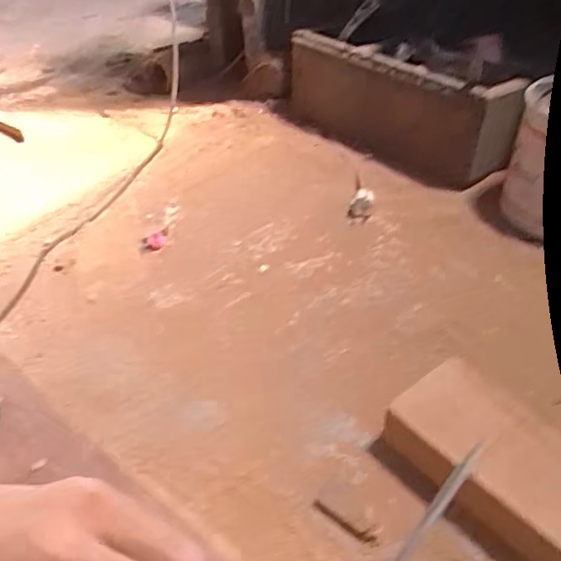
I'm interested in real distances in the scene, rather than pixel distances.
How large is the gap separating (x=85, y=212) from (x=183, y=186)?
0.616 feet

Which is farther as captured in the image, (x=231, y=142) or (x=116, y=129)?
(x=116, y=129)

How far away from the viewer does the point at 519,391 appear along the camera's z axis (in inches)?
29.27

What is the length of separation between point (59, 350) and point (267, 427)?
1.054 ft

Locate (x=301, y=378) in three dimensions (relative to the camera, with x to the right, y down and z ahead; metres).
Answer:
(0.027, 0.126, 0.762)

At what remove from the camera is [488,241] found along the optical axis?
3.134ft

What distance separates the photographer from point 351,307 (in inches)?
34.12

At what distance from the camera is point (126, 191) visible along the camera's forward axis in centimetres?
114.6

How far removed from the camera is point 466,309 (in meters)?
0.849

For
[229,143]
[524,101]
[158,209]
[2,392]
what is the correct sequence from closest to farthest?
[2,392]
[524,101]
[158,209]
[229,143]

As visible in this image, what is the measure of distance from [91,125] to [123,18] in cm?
108.3

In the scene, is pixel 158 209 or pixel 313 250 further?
pixel 158 209

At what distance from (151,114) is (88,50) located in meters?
0.680

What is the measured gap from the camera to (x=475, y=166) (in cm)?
105.7

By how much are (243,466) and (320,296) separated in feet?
0.977

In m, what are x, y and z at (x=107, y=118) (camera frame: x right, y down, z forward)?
(-0.423, -0.396, 1.454)

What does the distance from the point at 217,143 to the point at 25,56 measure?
47.77 inches

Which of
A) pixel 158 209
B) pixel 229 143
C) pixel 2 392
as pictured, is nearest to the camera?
pixel 2 392

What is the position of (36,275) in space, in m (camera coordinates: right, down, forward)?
(-0.391, -0.007, 0.956)

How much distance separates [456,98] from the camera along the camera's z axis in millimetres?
1017

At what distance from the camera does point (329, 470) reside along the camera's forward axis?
2.149ft

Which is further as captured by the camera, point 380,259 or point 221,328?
point 380,259

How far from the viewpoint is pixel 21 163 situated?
1.342 meters
